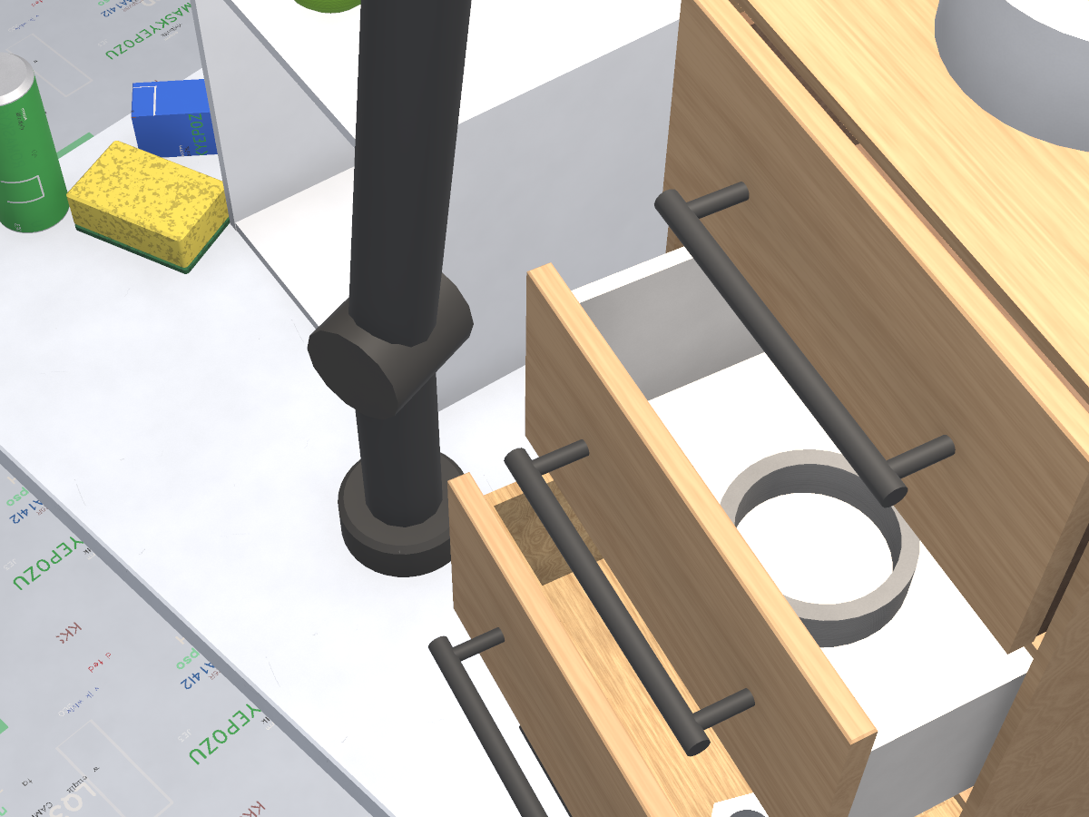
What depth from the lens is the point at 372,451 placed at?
1.083m

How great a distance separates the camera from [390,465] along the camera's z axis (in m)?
1.087

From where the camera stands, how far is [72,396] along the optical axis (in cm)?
124.1

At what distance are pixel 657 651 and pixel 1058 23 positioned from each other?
45.5 cm

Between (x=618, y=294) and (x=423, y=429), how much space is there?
0.906 feet

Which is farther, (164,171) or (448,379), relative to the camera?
(164,171)

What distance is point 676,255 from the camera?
0.829 meters

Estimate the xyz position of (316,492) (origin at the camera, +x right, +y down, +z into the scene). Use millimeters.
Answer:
(-150, 55, 1197)

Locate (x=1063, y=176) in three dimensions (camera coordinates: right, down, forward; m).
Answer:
(0.181, -0.081, 0.635)

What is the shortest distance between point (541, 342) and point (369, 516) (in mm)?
363

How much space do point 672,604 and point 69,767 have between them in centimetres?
117.3

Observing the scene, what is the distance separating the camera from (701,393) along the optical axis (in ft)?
2.970

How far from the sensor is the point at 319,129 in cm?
131.2

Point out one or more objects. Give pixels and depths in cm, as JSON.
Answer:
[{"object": "sponge", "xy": [150, 206], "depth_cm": 129.5}]

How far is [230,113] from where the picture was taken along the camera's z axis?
1248 mm

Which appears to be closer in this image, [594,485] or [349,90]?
[594,485]

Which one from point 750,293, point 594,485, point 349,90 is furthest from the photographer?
point 349,90

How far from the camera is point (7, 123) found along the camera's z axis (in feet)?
4.060
